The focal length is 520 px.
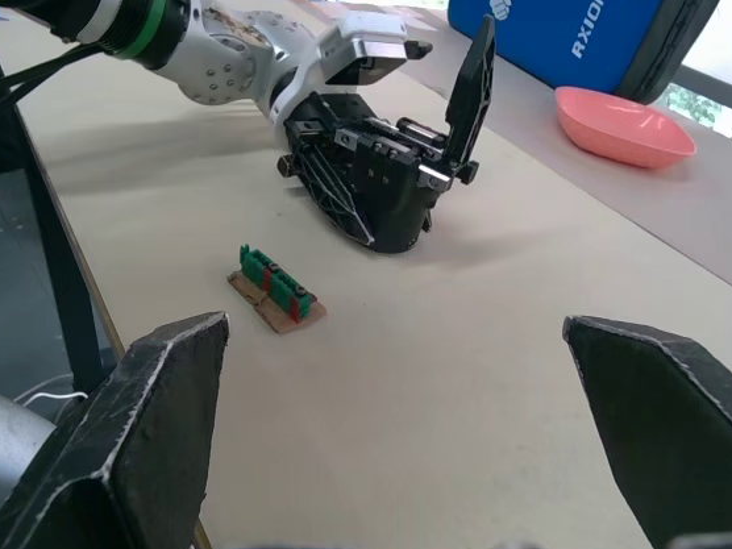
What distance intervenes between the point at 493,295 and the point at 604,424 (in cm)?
22.1

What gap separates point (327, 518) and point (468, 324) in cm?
13.3

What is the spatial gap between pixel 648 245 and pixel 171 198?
348 millimetres

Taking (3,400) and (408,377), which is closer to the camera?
(408,377)

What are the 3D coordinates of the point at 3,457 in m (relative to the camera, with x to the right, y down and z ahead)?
(-0.249, 0.126, 0.355)

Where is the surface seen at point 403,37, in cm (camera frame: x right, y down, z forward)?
(2.3, -14.5, 31.5)

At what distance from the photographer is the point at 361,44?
0.299 m

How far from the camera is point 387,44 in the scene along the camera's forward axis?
309 mm

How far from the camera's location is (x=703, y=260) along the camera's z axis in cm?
39.6

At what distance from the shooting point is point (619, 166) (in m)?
0.514

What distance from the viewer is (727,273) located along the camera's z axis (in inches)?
15.20

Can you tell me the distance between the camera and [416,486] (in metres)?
0.203

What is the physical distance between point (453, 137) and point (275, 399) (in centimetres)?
17.1

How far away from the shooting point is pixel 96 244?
27.7cm

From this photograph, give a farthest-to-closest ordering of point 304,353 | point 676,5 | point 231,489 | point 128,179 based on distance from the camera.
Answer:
1. point 676,5
2. point 128,179
3. point 304,353
4. point 231,489

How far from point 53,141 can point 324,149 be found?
0.185 meters

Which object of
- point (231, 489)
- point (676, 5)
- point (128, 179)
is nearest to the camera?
point (231, 489)

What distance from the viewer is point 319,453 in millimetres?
205

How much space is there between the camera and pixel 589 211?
0.424 m

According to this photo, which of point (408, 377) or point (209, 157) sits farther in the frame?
point (209, 157)

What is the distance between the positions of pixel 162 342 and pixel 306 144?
10.56 inches

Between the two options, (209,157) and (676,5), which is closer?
(209,157)

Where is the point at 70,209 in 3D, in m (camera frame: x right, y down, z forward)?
(-0.169, -0.037, 0.295)
